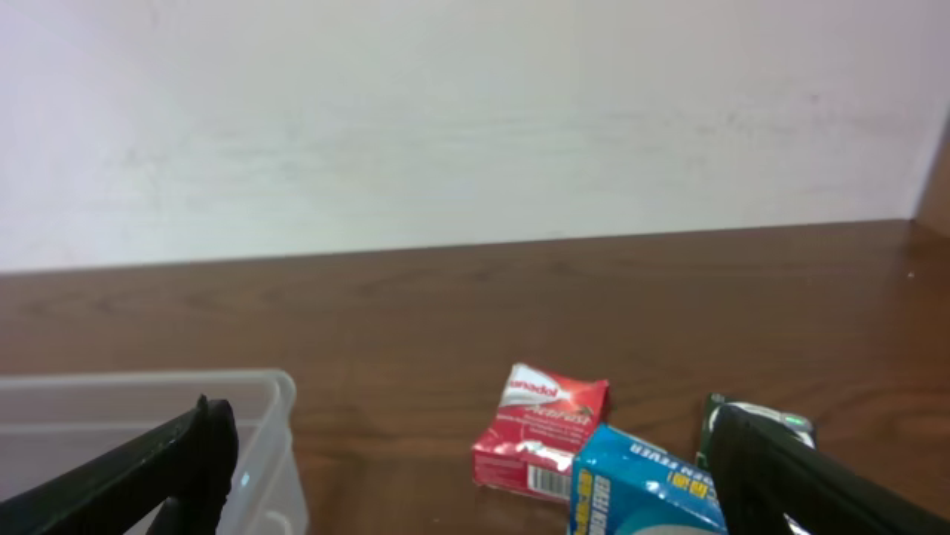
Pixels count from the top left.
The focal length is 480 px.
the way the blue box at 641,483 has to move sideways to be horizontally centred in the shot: left.
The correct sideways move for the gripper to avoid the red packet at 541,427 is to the left.
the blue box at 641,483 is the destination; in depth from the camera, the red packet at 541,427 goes closer
